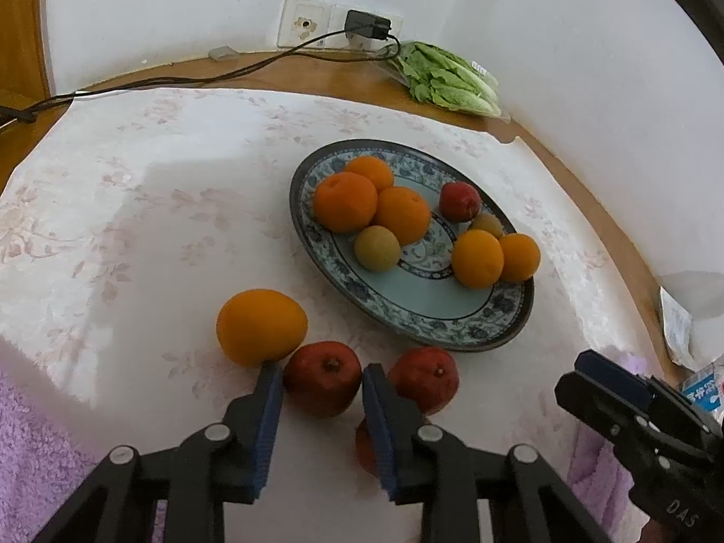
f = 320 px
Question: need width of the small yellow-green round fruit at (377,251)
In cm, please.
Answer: Around 2.4 centimetres

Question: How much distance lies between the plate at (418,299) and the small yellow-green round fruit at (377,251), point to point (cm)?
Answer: Around 3.6 centimetres

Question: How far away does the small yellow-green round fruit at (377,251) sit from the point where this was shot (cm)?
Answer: Around 16.4 centimetres

